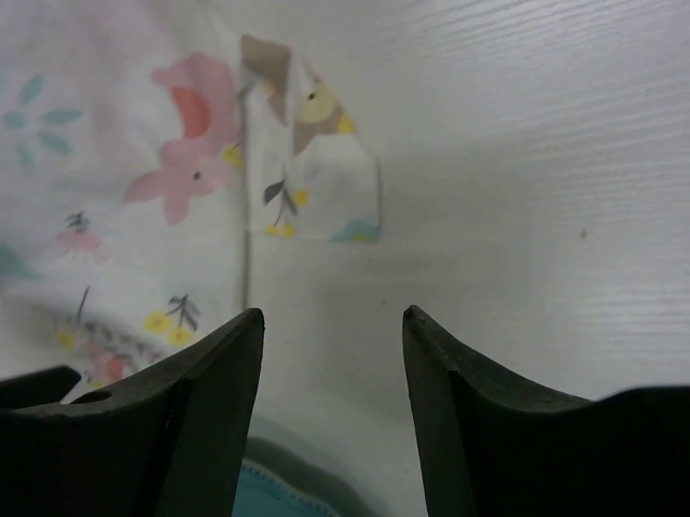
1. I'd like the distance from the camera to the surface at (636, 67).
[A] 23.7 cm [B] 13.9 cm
B
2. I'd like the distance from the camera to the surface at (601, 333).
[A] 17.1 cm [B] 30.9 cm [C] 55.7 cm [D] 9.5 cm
A
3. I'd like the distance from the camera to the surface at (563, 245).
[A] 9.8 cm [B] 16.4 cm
B
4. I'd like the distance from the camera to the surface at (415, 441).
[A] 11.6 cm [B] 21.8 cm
B
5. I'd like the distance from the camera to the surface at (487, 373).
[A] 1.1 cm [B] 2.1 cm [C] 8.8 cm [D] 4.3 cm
C
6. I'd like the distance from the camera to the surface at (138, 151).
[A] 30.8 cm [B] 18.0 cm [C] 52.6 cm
B
